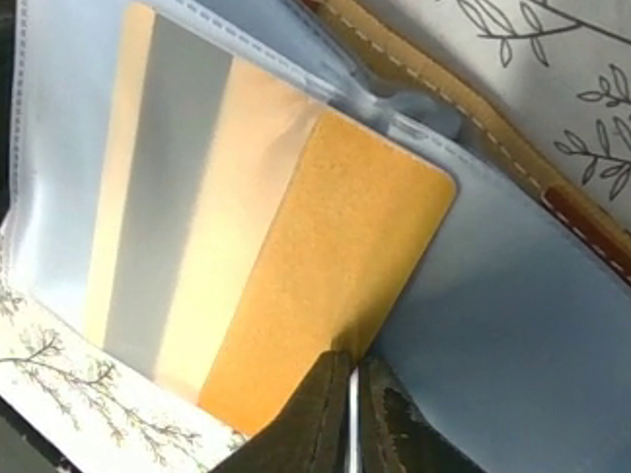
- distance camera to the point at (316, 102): 4.8 inches
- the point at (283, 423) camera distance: 4.2 inches
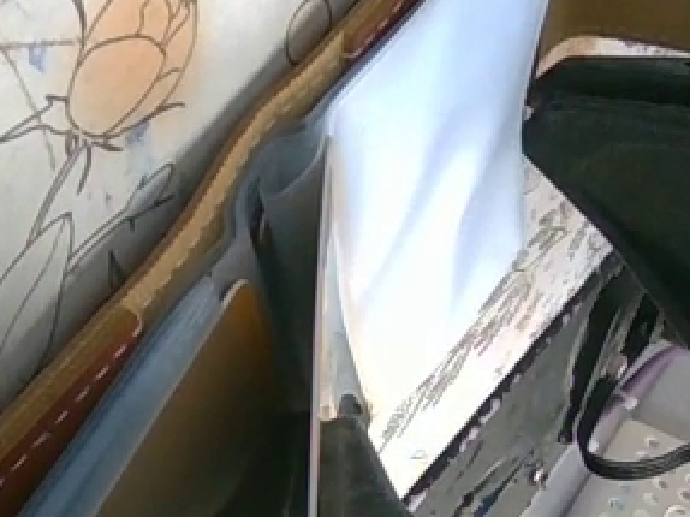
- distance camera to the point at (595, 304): 15.3 inches
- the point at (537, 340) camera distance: 13.2 inches
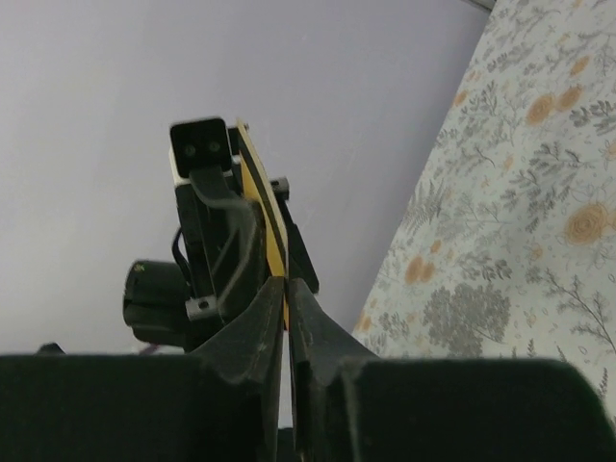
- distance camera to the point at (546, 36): 21.0 inches
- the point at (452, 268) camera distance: 20.9 inches
